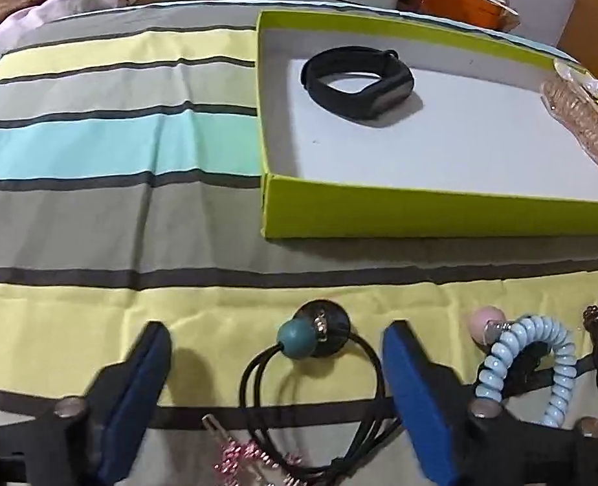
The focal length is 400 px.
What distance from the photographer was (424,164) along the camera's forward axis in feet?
0.637

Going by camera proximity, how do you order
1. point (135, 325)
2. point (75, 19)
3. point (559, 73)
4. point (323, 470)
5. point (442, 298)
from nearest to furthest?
point (323, 470) → point (135, 325) → point (442, 298) → point (559, 73) → point (75, 19)

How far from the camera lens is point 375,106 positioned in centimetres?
20.1

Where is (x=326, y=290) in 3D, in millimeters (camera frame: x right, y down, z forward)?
(10, 18, 149)

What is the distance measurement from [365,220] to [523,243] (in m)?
0.089

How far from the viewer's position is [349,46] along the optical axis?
0.225 m

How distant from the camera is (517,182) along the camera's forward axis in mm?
198

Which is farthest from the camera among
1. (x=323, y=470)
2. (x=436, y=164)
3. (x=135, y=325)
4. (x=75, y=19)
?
(x=75, y=19)

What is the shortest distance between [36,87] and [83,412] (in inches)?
9.15

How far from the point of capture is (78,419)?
0.068 metres

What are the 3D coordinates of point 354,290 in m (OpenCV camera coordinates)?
(0.021, 0.018, 0.151)

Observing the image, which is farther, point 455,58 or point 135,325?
point 455,58

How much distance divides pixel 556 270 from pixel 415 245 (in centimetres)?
8.0

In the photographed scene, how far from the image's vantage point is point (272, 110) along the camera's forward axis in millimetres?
202

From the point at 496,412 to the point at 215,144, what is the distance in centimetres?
16.4

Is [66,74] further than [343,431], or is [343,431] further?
[66,74]

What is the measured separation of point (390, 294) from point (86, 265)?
0.396 feet

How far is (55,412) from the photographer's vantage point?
0.224 feet

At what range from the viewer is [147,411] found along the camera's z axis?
8.9 cm

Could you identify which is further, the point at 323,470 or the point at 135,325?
the point at 135,325

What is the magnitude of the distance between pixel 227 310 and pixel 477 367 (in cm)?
9.2

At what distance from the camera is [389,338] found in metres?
0.113

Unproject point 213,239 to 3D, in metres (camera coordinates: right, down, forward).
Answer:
(-0.034, -0.001, 0.156)
